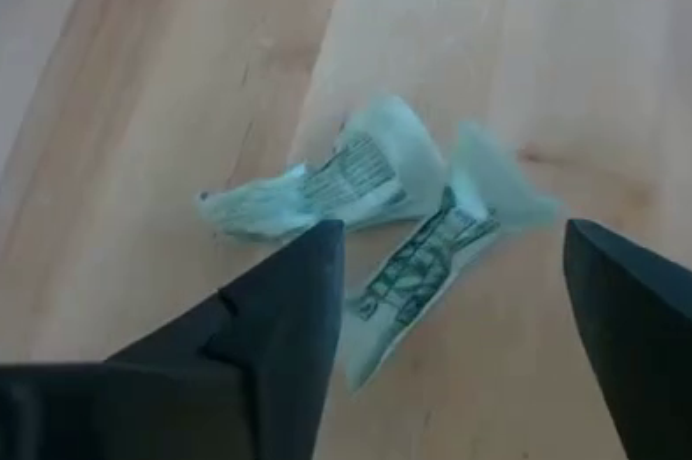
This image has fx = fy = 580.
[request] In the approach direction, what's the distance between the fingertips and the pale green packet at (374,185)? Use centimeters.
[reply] Something like 2.3 cm.
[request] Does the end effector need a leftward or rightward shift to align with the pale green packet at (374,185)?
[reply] I'd say left.
